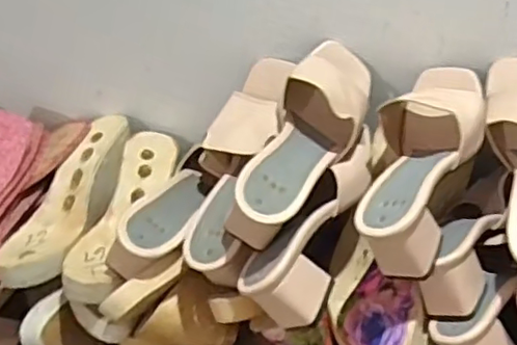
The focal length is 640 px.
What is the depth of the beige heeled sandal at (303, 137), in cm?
60.2
